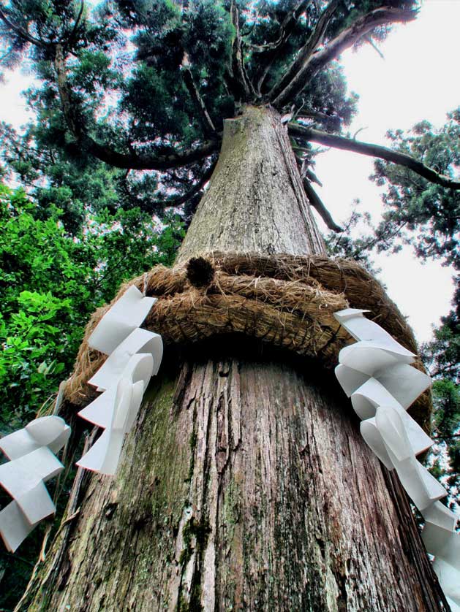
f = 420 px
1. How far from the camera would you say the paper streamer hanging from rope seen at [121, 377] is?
Roughly 4.3 feet.
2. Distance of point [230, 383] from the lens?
4.8 feet or so.
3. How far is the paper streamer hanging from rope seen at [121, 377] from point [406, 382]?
Close to 2.9 feet.
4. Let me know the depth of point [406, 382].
It's about 4.4 feet away.
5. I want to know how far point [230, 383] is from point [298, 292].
Estimated: 1.3 feet.
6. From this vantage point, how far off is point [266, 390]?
I'd say 4.7 feet.
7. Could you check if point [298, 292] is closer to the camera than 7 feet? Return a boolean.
true
